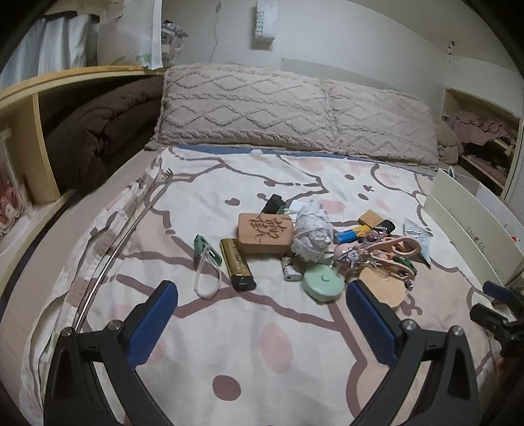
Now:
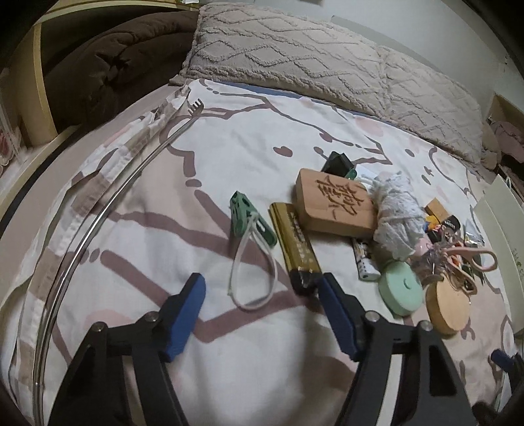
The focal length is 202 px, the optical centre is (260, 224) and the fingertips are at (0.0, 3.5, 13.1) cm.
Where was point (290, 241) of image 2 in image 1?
[231, 260]
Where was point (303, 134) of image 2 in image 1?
[250, 185]
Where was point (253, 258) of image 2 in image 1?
[208, 270]
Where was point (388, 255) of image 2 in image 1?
[303, 260]
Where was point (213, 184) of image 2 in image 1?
[183, 232]
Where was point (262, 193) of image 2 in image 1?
[216, 234]
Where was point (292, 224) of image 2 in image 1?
[233, 251]
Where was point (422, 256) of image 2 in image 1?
[340, 257]
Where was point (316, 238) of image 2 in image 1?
[251, 257]
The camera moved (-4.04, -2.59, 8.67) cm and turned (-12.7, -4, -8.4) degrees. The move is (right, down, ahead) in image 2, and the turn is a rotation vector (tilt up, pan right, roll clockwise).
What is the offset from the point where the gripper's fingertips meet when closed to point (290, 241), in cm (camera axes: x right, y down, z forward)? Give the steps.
In image 1: (231, 260)
Lens distortion: small
Without the rotation = (231, 260) rotated by (12.7, 4, 8.4) degrees = (244, 211)
Parallax in x = 244 − 290 = -46 px
Pixels from centre = 244 − 260 = -16 px
Depth = (focal length × move right − pixels from centre × move ahead) ÷ parallax = (202 × (-4.04) − (-16) × 8.67) ÷ (-46) = (-816.08 − (-138.72)) ÷ (-46) = -677.36 ÷ (-46) = 14.7 cm
Right of the camera = (x − centre x) × depth ÷ focal length = (290 − 260) × 14.7 ÷ 202 = 2.2 cm
Down from the camera = (y − centre y) × depth ÷ focal length = (241 − 224) × 14.7 ÷ 202 = 1.2 cm
Offset = (right, down, depth) − fingertips = (2.2, 1.2, 14.7) − (0.0, 3.5, 13.1) = (2.2, -2.3, 1.6) cm
Between the fingers? no
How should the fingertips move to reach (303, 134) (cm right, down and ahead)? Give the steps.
In image 1: (250, 185)
Lens distortion: too large to triangulate
Estimated depth ≈ 27.6 cm
Right of the camera ≈ 6.4 cm
Down from the camera ≈ -13.5 cm
Offset = (right, down, depth) − fingertips = (6.4, -13.5, 27.6) − (0.0, 3.5, 13.1) = (6.4, -17.0, 14.5) cm
Between the fingers? no
